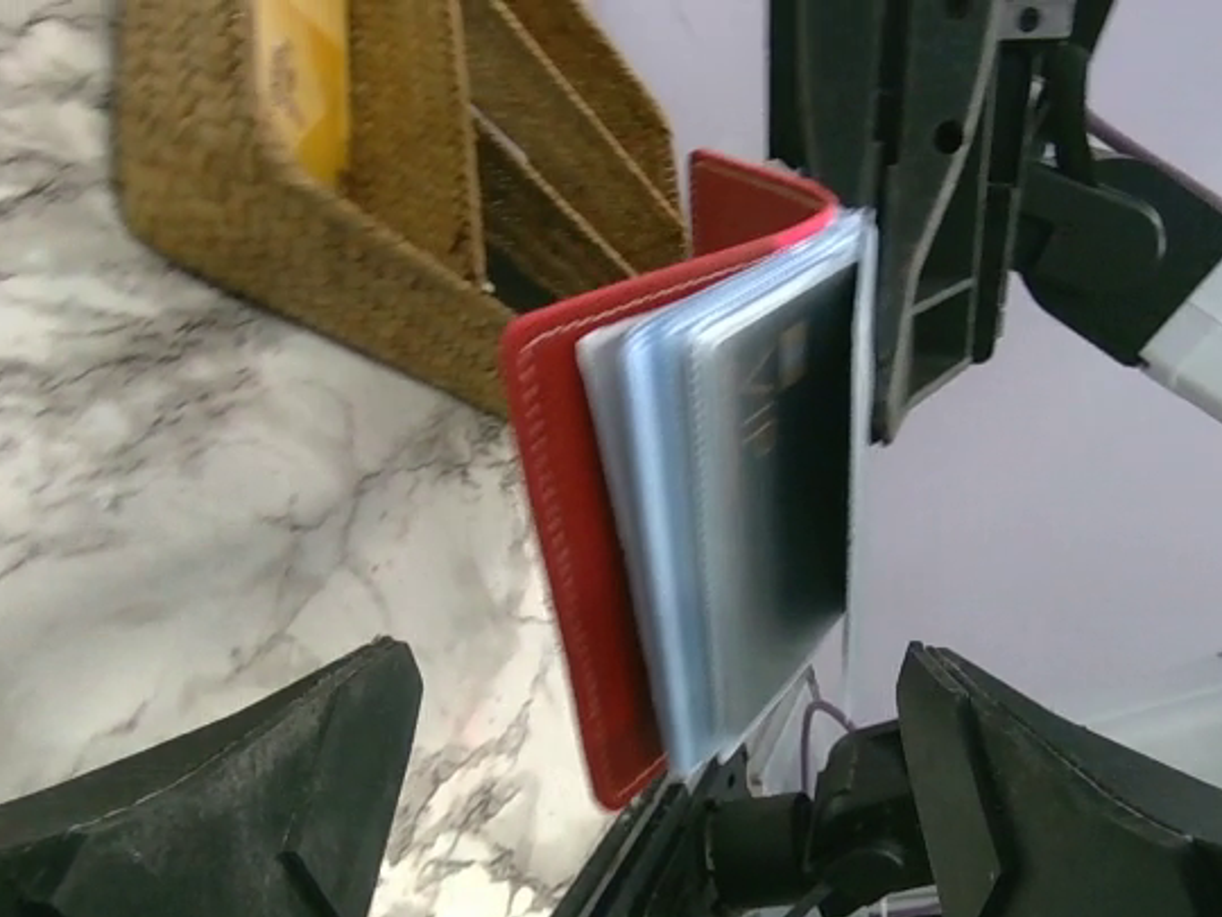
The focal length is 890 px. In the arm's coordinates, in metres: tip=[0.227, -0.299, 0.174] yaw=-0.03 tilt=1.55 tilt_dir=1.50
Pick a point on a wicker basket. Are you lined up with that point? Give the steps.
Wicker basket: pixel (374, 261)
Spot straight below the gripper: (41, 820)
Error right in the picture ≈ -0.005 m, ignoring height (the point only appears right of the landing spot because of the viewpoint)
Error up in the picture ≈ 0.176 m
Picture right, in the arm's axes = (cos(yaw), sin(yaw)) = (cos(-0.03), sin(-0.03)) = (1.000, -0.030)
Picture up, in the arm's axes = (-sin(yaw), cos(yaw)) = (0.030, 1.000)
Move = error right · picture right + error up · picture up = -0.005 · (1.000, -0.030) + 0.176 · (0.030, 1.000) = (0.000, 0.176) m
Goal = tip + move = (0.227, -0.299) + (0.000, 0.176) = (0.227, -0.123) m
Distance to move = √(0.000² + 0.176²) = 0.176 m
Lined up (within 0.02 m)? 0.176 ≥ 0.02, so no
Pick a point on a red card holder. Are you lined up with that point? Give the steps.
Red card holder: pixel (750, 209)
Spot straight below the gripper: (41, 820)
Error right in the picture ≈ -0.003 m
Error up in the picture ≈ 0.117 m
Picture right, in the arm's axes = (cos(yaw), sin(yaw)) = (cos(-0.03), sin(-0.03)) = (1.000, -0.030)
Picture up, in the arm's axes = (-sin(yaw), cos(yaw)) = (0.030, 1.000)
Move = error right · picture right + error up · picture up = -0.003 · (1.000, -0.030) + 0.117 · (0.030, 1.000) = (0.001, 0.117) m
Goal = tip + move = (0.227, -0.299) + (0.001, 0.117) = (0.228, -0.182) m
Distance to move = √(0.001² + 0.117²) = 0.117 m
Lined up (within 0.02 m)? 0.117 ≥ 0.02, so no
